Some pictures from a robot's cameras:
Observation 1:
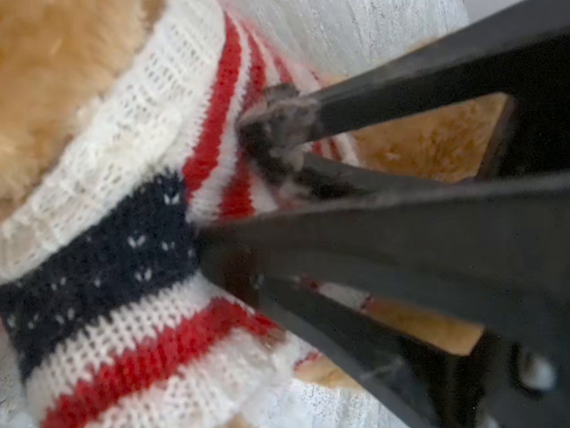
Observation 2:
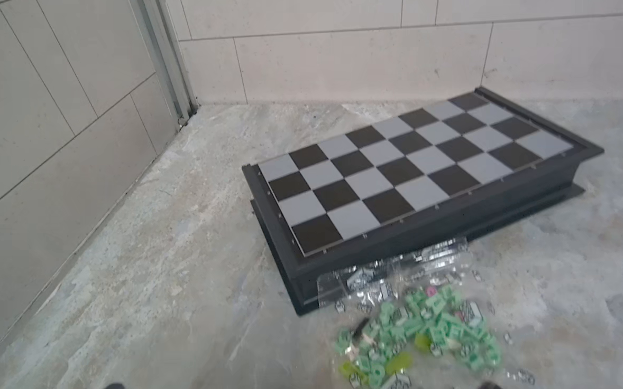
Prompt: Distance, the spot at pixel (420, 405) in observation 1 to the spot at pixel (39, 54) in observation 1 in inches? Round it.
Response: 4 inches.

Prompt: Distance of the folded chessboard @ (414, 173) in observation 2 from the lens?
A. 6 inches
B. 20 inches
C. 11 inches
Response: C

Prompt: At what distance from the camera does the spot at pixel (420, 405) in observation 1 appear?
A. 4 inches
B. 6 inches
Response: A

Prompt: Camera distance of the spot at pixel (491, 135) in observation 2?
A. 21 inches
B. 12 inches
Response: B

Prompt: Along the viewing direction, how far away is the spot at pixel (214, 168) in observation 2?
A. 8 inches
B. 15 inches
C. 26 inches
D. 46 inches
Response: B

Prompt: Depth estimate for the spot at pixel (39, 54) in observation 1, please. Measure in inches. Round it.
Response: 3 inches.

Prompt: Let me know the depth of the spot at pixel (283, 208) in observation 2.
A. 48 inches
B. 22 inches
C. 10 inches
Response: C

